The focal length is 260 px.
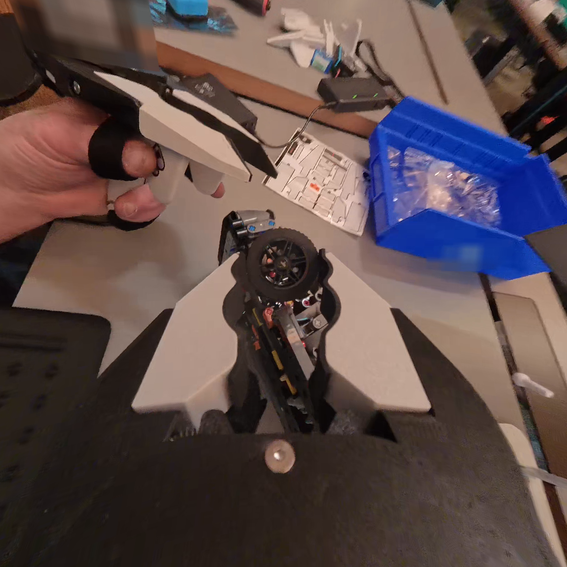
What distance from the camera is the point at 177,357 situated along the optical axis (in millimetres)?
74

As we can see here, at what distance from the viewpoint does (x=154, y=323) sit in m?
0.085

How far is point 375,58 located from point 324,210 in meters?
0.368

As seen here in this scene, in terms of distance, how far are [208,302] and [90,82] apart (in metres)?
0.136

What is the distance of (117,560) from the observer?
0.126 ft

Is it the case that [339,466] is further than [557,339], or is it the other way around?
[557,339]

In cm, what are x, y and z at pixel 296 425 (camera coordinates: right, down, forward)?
(1.0, 11.7, 21.3)

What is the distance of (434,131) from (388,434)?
494mm

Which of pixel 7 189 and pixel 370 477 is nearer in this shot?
pixel 370 477

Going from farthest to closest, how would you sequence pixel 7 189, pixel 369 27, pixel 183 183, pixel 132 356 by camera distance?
pixel 369 27 → pixel 183 183 → pixel 7 189 → pixel 132 356

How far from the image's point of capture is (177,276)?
0.275 metres

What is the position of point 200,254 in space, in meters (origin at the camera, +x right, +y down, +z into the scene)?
(-0.096, -0.032, 0.291)

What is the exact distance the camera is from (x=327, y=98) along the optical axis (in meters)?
0.410

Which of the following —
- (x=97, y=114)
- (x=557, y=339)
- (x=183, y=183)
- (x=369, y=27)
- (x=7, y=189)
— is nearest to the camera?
(x=97, y=114)

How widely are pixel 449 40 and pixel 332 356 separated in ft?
3.451

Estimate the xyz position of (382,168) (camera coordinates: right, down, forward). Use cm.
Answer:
(14.2, -16.6, 36.9)

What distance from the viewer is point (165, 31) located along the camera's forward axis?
0.362 m

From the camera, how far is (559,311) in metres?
0.449

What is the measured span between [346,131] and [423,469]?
0.526 meters

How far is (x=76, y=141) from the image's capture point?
0.509 feet

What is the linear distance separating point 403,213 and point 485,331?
212mm

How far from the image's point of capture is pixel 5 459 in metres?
0.175
